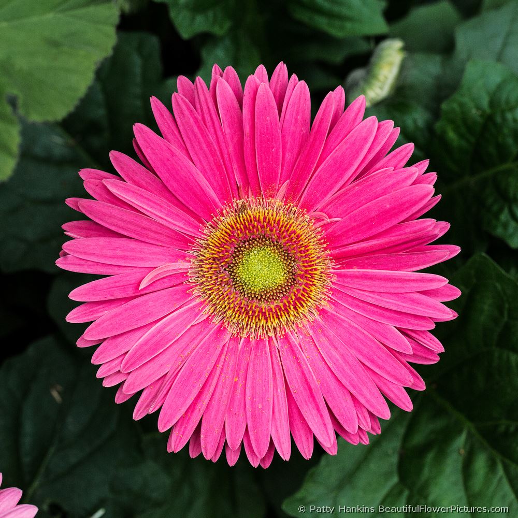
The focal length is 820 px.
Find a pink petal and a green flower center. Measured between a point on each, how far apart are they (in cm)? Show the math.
Pink petal: pixel (218, 402), depth ≈ 20.1 cm
Green flower center: pixel (261, 269), depth ≈ 22.2 cm
Offset across the image ≈ 3.4 cm
Depth offset = 22.2 - 20.1 = 2.1 cm
Straight-line distance = √(offset across the image² + depth offset²) = √(3.4² + 2.1²) = 4.0 cm
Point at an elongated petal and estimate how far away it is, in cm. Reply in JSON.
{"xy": [259, 397], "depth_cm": 20.3}
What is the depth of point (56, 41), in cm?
21.4
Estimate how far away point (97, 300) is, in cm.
18.9
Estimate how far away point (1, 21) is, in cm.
21.3
